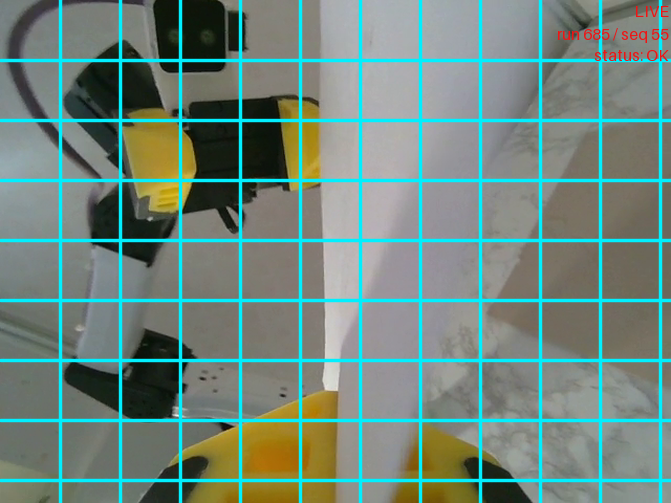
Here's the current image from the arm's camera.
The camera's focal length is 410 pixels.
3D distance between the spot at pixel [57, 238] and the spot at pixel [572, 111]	87 centimeters
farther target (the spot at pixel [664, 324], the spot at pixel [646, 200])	the spot at pixel [646, 200]
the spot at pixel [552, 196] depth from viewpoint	60 centimeters
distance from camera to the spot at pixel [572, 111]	65 centimeters
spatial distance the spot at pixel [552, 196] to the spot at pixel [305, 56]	46 centimeters
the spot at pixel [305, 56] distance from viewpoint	70 centimeters
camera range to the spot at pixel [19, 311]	72 centimeters
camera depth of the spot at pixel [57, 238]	69 centimeters
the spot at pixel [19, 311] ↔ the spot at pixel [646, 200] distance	96 centimeters
